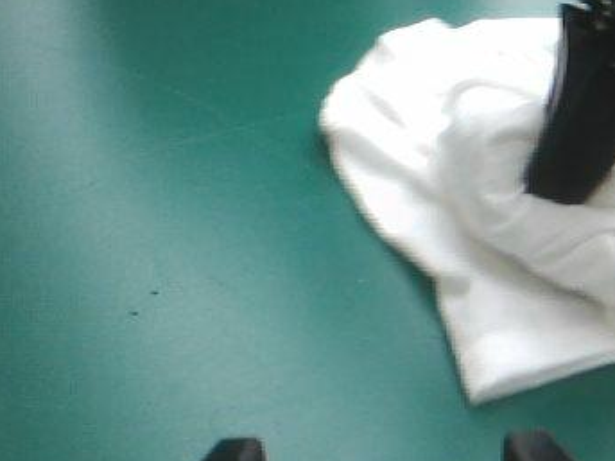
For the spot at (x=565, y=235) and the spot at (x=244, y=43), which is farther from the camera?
Comparing the spot at (x=244, y=43) and the spot at (x=565, y=235), the more distant object is the spot at (x=244, y=43).
